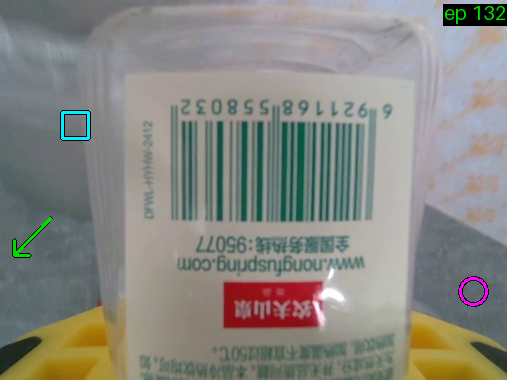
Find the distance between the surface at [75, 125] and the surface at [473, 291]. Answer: 661 millimeters
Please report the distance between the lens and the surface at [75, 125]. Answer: 192 millimeters
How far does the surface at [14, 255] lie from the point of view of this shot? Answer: 331 millimeters
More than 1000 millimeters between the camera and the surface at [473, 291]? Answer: no
